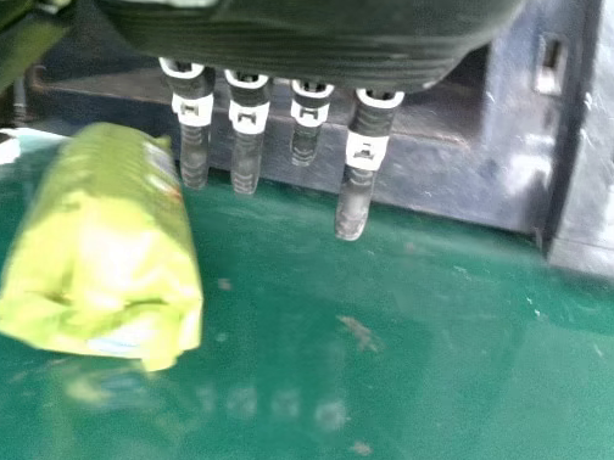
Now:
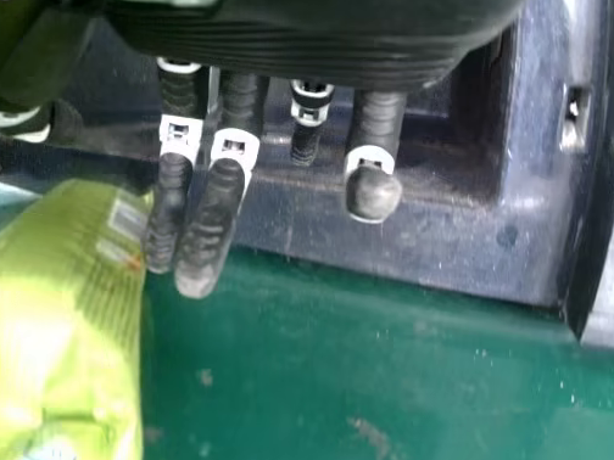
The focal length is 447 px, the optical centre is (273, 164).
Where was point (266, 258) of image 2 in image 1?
[278, 188]
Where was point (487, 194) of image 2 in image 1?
[471, 131]
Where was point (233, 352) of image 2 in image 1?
[247, 264]
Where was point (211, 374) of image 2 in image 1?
[229, 281]
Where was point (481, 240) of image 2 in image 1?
[466, 172]
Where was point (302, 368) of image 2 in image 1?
[305, 277]
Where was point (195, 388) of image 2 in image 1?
[216, 292]
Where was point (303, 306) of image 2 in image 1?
[309, 228]
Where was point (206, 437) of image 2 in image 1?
[224, 328]
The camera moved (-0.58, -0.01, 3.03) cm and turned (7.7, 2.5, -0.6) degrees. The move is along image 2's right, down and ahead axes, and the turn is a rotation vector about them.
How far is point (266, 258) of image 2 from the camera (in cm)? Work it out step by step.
Match in image 1: (278, 188)
Lens distortion: small
Without the rotation = (278, 188) rotated by (-7.7, -2.5, 0.6) degrees = (258, 249)
Parallax in y = 249 - 258 = -9 px, too small to triangulate
Depth by eye: about 23.6 cm
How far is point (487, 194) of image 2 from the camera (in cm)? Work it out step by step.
Match in image 1: (471, 131)
Lens distortion: too large to triangulate
Depth by eye: about 18.7 cm
